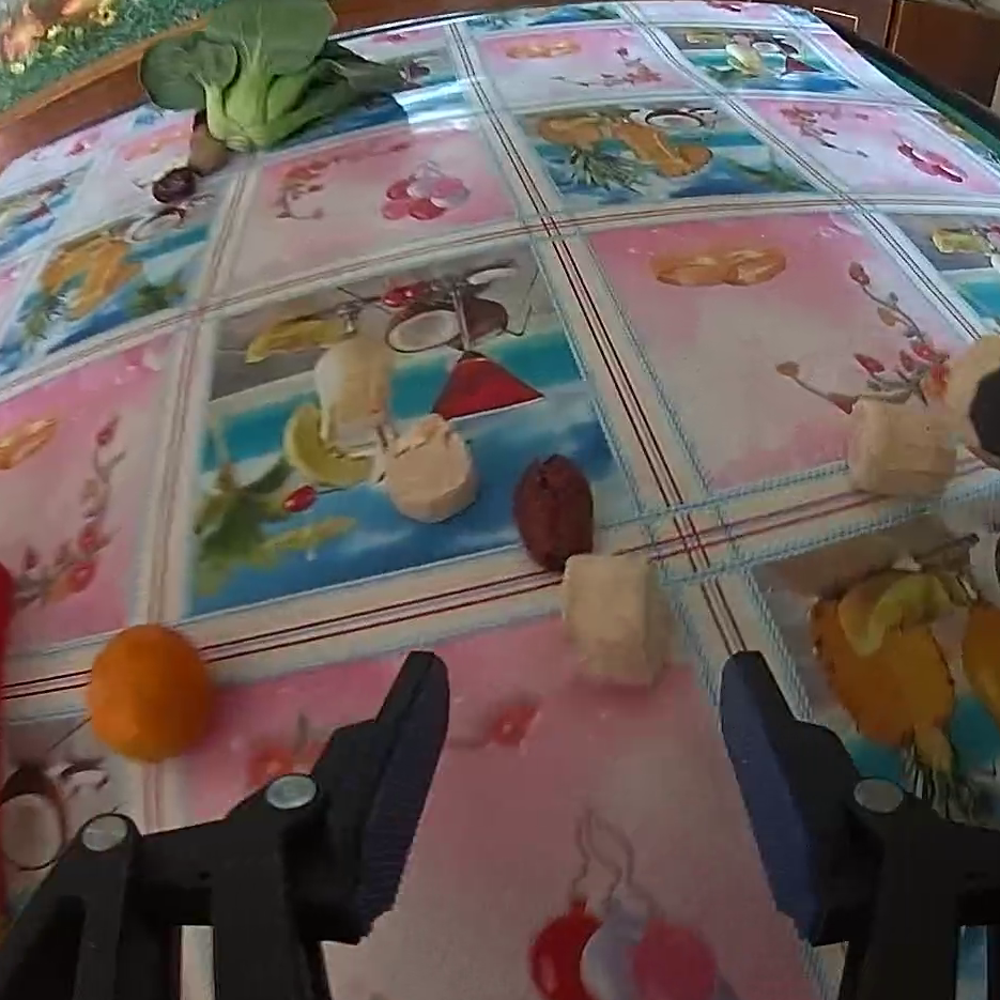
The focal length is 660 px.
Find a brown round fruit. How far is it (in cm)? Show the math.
Position in the image: (555, 501)
Opposite edges: (551, 456), (556, 572)
Apparent size = sqrt((556 - 551)**2 + (572 - 456)**2) = 116 px
True size ~ 2.7 cm
Distance = focal length * true size / apparent size = 660 * 2.7 / 116 = 15.4 cm
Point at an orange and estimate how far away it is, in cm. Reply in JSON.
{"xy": [151, 689], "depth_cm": 11.1}
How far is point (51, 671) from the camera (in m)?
0.134
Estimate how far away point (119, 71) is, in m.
0.720
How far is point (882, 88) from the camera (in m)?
0.379
